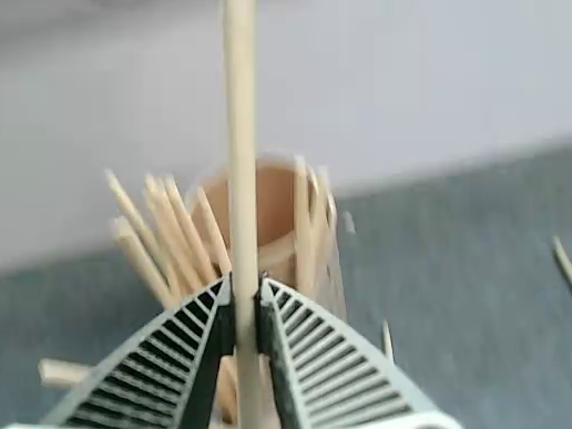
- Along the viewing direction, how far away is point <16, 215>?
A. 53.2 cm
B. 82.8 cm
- A. 53.2 cm
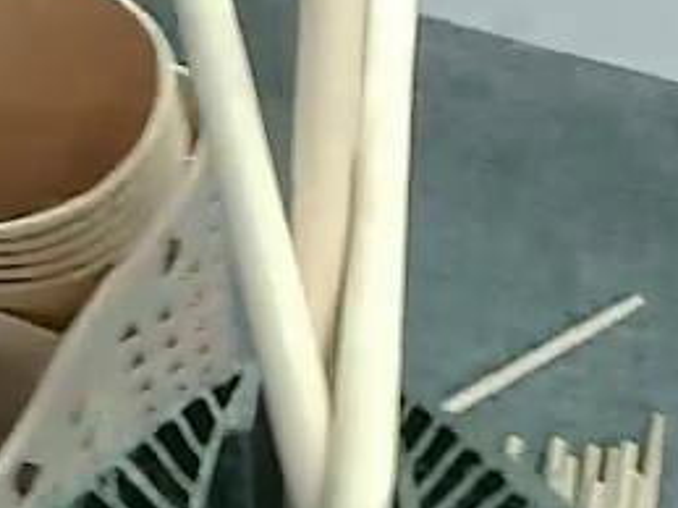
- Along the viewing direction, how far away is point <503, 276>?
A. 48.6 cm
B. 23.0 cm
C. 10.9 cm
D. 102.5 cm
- A. 48.6 cm
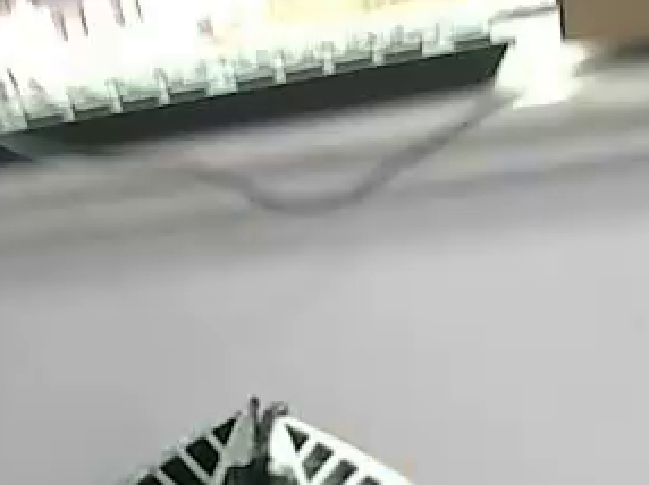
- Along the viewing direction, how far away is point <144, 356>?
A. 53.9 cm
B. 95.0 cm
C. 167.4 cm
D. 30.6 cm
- A. 53.9 cm
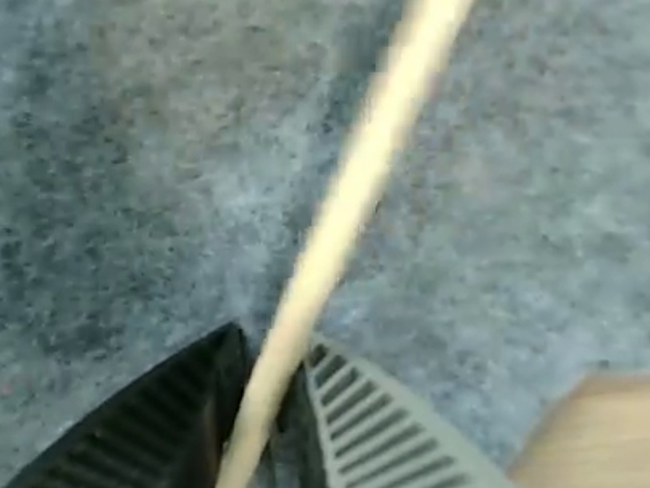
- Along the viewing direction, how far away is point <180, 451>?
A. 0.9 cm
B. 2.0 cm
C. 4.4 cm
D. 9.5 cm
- D. 9.5 cm
